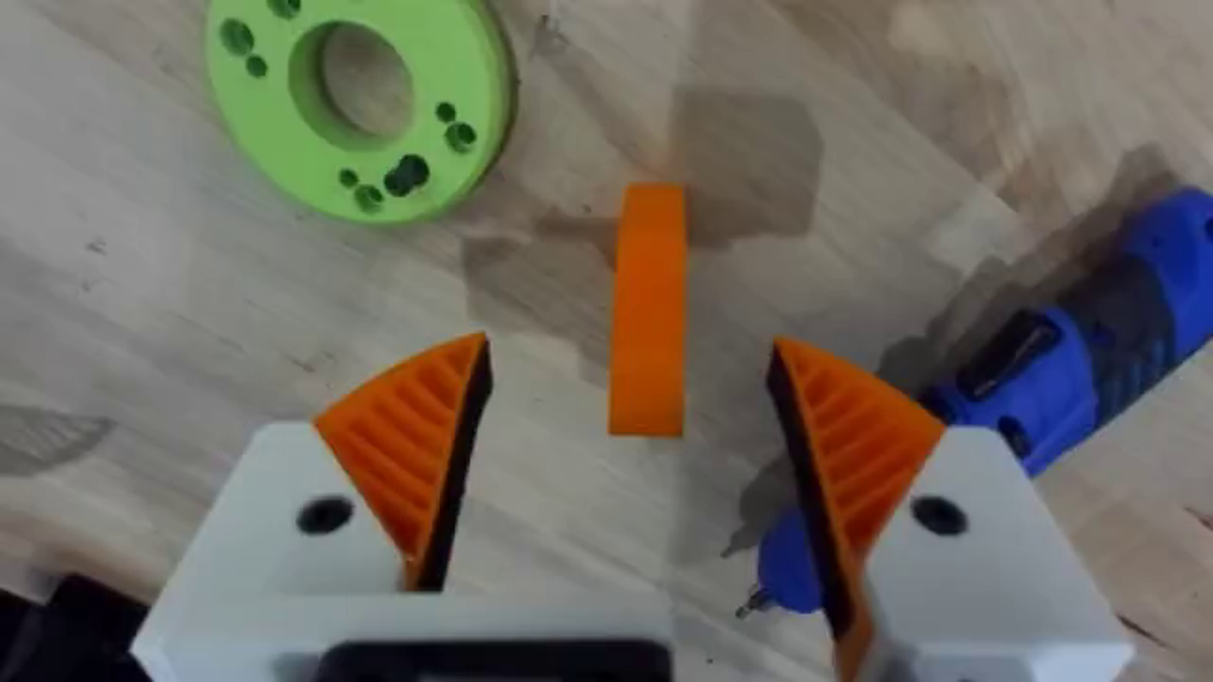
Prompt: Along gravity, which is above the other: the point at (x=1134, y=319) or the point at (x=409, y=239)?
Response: point at (x=1134, y=319)

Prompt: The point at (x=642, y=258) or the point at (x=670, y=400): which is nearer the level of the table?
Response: point at (x=642, y=258)

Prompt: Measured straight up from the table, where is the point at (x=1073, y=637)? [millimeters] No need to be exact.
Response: 187

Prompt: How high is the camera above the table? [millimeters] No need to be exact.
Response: 232

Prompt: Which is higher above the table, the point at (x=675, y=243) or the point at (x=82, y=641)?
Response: point at (x=675, y=243)

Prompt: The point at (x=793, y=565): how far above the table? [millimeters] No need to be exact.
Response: 37

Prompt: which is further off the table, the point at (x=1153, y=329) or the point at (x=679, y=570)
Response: point at (x=1153, y=329)

